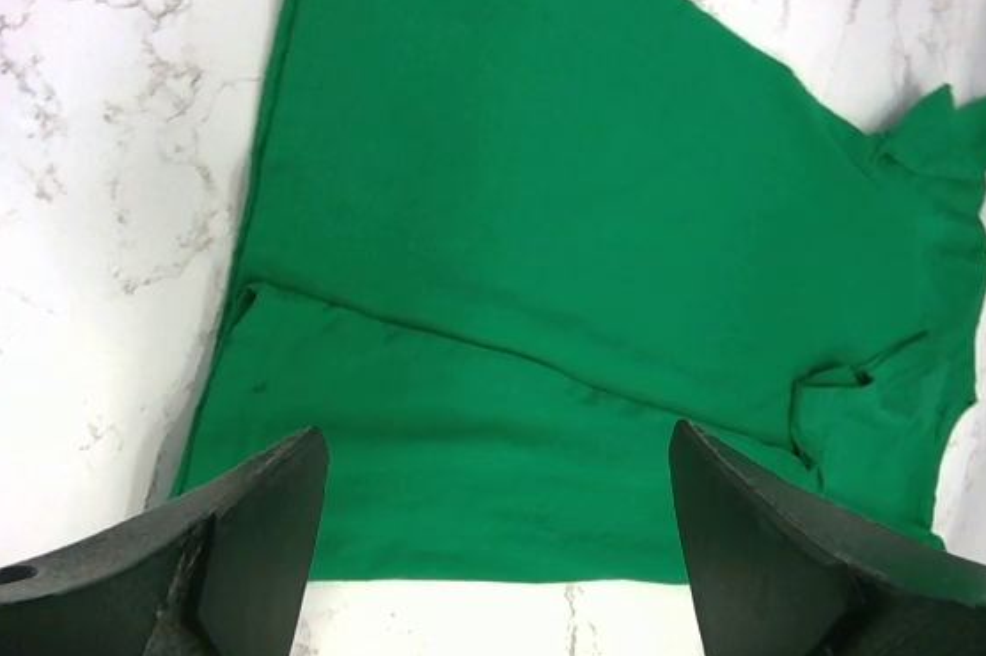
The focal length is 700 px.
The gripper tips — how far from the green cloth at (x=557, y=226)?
Around 207 millimetres.
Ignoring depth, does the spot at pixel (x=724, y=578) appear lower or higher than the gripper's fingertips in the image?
Lower.
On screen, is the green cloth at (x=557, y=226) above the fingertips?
Yes.
